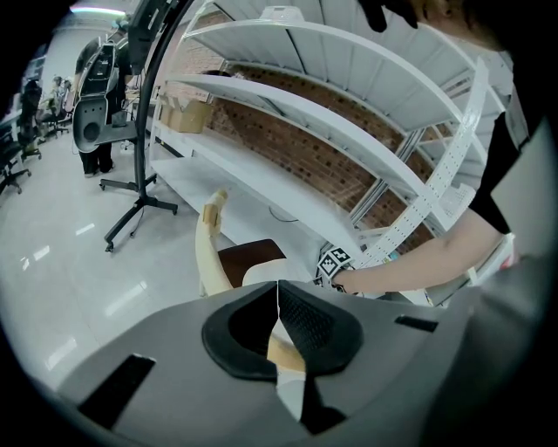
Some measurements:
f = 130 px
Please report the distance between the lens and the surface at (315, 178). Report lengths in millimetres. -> ~1159 millimetres
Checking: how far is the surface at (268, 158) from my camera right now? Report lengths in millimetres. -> ~1239 millimetres
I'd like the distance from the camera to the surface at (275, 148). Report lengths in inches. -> ~46.3 inches
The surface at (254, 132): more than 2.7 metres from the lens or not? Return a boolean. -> false
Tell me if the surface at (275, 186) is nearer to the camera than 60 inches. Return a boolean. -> true
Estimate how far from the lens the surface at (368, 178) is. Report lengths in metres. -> ~0.976 metres
